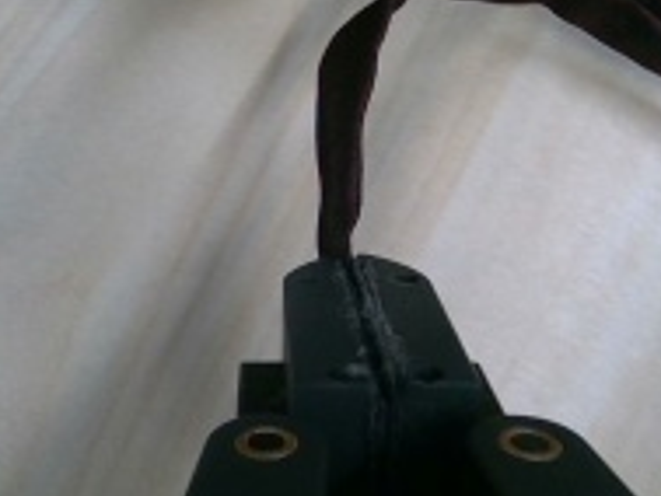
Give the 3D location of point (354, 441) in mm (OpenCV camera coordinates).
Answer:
(3, 21, 81)

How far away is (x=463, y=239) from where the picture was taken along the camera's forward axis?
0.472 ft

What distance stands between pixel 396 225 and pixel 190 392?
0.05 m

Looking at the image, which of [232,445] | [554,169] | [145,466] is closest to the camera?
[232,445]

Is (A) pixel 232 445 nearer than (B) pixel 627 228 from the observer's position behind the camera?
Yes

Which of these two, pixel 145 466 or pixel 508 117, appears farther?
pixel 508 117

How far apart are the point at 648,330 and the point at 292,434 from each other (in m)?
0.10

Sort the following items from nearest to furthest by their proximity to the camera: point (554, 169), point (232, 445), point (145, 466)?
point (232, 445) → point (145, 466) → point (554, 169)

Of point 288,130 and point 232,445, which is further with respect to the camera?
point 288,130

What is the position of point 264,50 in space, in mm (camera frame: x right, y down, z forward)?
(-13, -37, 143)

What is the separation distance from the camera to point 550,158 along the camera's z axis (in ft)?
0.49

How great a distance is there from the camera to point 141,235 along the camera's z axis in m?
0.13

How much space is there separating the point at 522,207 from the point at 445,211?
0.050 ft

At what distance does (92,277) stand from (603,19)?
110mm

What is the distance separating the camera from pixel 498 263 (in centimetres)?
14.4

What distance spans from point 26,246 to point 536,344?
94mm

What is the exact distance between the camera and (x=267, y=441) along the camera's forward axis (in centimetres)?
7.4

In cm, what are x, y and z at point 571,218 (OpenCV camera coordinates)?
(4.6, -0.6, 14.9)

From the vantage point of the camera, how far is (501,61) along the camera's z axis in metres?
0.15

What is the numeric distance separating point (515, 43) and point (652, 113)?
0.03 m

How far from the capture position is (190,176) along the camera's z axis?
0.450 feet

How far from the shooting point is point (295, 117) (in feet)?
0.47

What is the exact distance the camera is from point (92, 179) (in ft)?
0.44
